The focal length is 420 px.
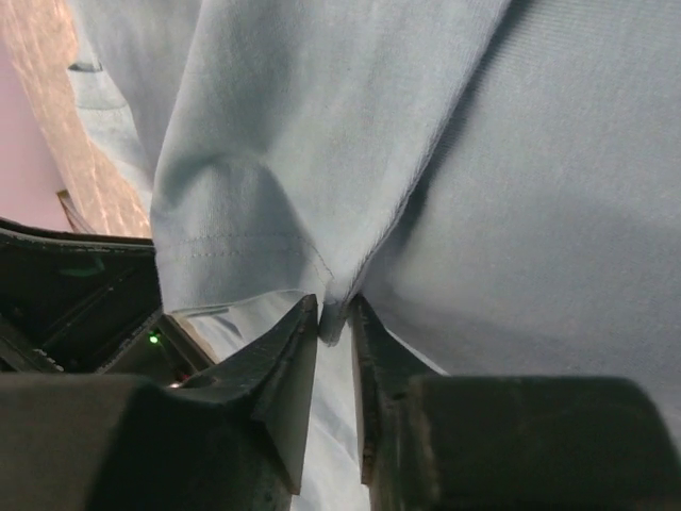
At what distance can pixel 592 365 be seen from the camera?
0.096 meters

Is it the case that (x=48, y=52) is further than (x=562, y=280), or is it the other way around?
(x=48, y=52)

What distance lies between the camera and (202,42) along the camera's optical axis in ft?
0.385

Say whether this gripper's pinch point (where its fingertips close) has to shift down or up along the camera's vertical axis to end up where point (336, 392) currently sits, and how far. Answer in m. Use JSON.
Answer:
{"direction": "down", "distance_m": 0.046}

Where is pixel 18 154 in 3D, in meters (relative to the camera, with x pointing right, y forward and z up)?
(-0.399, 0.499, 0.119)

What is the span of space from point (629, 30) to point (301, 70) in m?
0.077

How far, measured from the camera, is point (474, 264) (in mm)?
103

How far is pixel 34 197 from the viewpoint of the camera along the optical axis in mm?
537

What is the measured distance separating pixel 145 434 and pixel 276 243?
11.2 cm

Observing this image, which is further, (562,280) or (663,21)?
(562,280)

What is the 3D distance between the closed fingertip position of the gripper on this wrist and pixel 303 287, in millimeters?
16

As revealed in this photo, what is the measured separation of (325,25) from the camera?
0.332ft

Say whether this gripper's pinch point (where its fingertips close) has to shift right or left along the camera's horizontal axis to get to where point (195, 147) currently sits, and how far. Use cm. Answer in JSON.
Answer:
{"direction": "left", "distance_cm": 4.6}

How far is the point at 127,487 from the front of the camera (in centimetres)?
3.6

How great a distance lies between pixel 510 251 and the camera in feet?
0.312

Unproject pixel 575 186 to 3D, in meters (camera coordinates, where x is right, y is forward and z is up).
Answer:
(0.044, 0.080, 0.013)

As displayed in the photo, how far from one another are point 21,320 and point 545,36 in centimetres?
19.8

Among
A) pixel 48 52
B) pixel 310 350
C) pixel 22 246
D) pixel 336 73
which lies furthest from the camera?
pixel 48 52

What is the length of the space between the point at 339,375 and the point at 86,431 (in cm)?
15.9

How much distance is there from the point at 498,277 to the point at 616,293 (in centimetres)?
2.5

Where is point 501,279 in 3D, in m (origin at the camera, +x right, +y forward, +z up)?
(0.037, 0.100, -0.006)

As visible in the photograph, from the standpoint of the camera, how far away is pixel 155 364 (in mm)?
396

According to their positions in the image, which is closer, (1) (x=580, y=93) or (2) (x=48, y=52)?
(1) (x=580, y=93)

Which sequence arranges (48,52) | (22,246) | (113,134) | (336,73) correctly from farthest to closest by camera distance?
(48,52) > (113,134) > (22,246) > (336,73)

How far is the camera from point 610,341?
0.090m

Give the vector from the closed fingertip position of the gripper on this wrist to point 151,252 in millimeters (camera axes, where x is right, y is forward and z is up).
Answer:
(-87, 46, 19)
